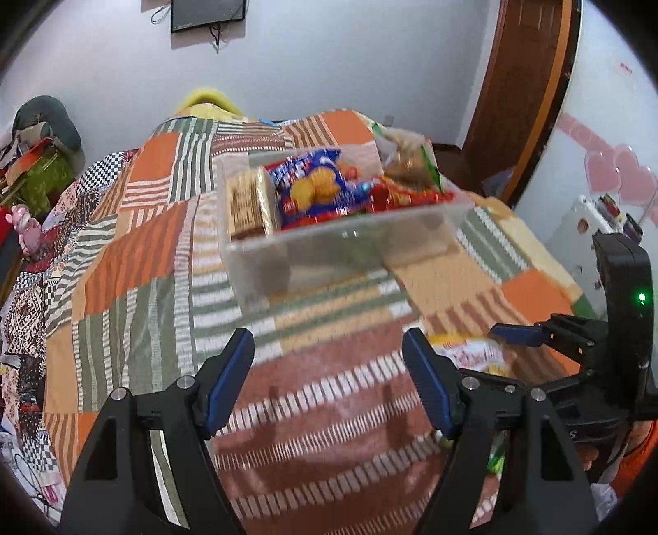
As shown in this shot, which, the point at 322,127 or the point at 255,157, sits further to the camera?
the point at 322,127

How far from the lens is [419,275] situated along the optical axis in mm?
248

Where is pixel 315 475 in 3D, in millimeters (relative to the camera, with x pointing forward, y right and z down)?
(121, -9, 134)

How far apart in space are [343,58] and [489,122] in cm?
127.2

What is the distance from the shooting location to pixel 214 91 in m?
1.048

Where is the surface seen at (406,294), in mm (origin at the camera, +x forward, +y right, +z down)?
(229, 72, 26)

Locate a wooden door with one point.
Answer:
[522,82]

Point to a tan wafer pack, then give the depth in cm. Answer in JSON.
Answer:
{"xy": [249, 204], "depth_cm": 18.5}

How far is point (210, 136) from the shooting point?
539 mm

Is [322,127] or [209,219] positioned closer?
[209,219]

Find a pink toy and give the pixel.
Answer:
(27, 231)

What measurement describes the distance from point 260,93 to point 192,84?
0.413m

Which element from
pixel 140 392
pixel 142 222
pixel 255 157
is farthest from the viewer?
pixel 142 222

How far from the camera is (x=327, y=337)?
0.640 ft

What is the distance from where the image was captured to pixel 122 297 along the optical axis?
207mm

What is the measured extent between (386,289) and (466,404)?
0.170 metres

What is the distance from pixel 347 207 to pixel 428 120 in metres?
2.020

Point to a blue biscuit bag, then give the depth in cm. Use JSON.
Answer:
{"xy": [313, 185], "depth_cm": 20.4}

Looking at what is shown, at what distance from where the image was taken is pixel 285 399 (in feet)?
0.525

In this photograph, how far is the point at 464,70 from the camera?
134.9 cm

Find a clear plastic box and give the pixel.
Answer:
[346,243]

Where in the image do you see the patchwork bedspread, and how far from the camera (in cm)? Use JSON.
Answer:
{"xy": [136, 247], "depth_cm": 25.2}

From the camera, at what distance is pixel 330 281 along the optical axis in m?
0.236
